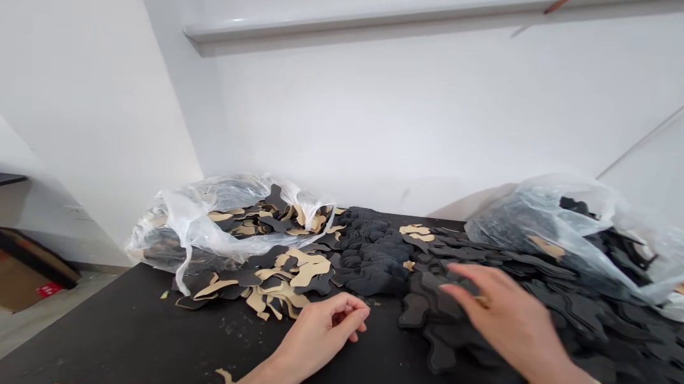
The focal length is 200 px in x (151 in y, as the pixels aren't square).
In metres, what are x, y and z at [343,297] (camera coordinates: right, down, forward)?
(0.003, 0.188, 0.252)

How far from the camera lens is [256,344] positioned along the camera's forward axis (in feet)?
0.827

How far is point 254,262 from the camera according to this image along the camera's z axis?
0.363 meters

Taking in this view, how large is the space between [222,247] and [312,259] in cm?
16.9

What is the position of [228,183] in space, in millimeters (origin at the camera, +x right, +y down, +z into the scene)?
(-259, -24, 455)

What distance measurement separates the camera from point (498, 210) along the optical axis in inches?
20.22

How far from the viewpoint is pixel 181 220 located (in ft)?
1.038

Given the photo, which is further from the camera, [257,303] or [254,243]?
[254,243]

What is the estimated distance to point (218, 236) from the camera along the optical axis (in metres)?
0.318

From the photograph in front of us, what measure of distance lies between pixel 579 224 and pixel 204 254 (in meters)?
0.747

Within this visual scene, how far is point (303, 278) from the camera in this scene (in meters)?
0.340

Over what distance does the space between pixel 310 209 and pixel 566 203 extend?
61.5cm

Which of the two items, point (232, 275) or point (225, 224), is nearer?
point (232, 275)

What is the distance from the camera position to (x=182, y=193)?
377 millimetres

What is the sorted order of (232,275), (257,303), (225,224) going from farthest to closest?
(225,224)
(232,275)
(257,303)

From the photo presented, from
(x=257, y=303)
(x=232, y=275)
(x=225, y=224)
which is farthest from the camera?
(x=225, y=224)

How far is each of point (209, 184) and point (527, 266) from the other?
67.5 cm

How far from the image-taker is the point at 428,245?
47.8 cm

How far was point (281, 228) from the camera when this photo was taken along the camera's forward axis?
0.438 meters

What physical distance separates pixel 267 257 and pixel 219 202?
0.553 ft

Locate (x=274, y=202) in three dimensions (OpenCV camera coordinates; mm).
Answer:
(-167, 35, 488)

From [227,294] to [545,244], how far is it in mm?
628
